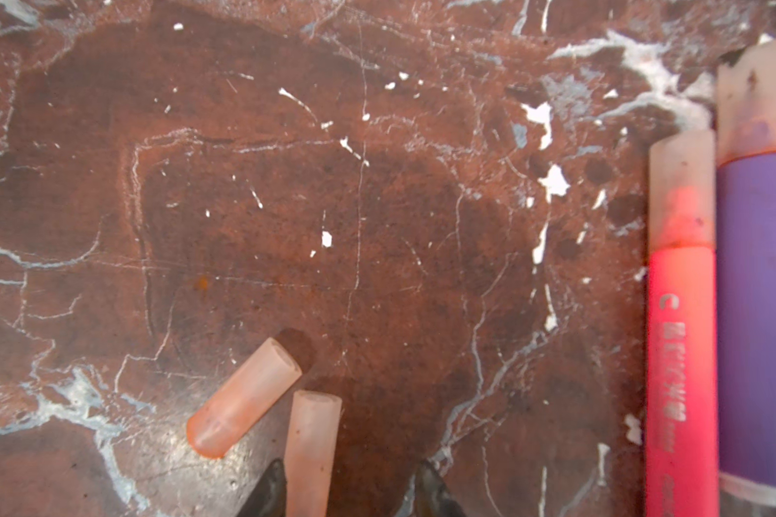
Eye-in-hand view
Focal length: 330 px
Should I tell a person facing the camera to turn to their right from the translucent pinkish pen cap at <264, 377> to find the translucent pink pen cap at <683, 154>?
No.
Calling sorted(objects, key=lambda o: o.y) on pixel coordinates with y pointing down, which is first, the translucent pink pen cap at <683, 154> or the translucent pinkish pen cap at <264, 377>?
The translucent pink pen cap.
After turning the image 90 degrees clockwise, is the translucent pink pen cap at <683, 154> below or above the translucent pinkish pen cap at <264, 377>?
Below.
